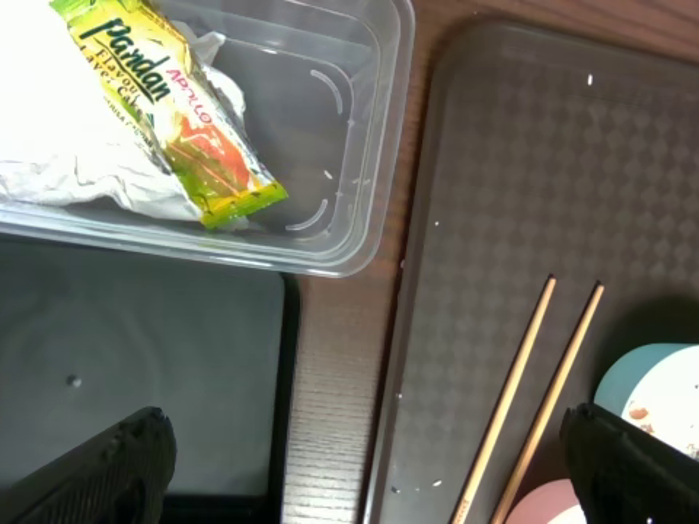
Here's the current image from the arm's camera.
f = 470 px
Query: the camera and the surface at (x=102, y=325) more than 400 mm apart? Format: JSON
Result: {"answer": false}
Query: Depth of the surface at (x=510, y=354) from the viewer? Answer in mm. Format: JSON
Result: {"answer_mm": 329}
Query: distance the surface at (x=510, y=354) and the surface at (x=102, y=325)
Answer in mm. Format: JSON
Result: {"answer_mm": 269}
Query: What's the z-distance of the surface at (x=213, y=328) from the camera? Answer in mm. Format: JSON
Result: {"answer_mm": 303}
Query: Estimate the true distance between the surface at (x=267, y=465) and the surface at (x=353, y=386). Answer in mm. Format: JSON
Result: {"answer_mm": 77}
